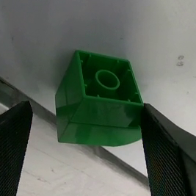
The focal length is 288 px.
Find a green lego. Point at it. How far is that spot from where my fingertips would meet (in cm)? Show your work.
Where the fingertips would meet: at (84, 106), depth ≈ 14.9 cm
Green lego: at (99, 100), depth ≈ 12.8 cm
Ahead = object depth − fingertip depth = 12.8 − 14.9 = -2.1 cm
Right of the fingertips ≈ 0.7 cm
Down from the fingertips ≈ -0.5 cm
Total distance = √(ahead² + right² + down²) = √((-2.1)² + 0.7² + (-0.5)²) = 2.3 cm
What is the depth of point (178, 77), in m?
0.17
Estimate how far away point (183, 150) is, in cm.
8.6
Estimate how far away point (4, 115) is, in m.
0.12
